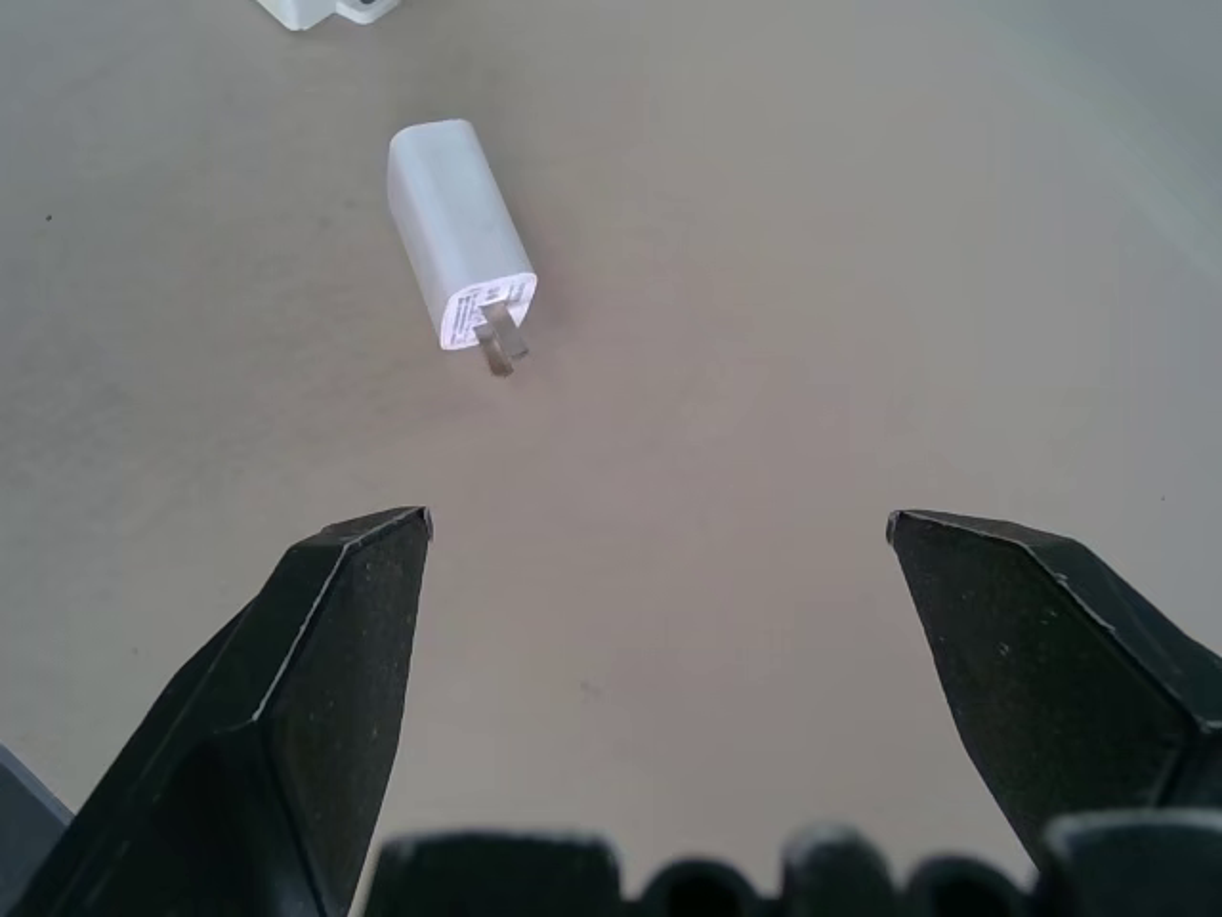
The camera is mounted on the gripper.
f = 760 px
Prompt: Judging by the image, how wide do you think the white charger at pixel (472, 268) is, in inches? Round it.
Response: 1in.

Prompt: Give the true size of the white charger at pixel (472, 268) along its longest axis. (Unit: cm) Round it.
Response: 7cm.

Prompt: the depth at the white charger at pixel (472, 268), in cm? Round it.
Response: 19cm.

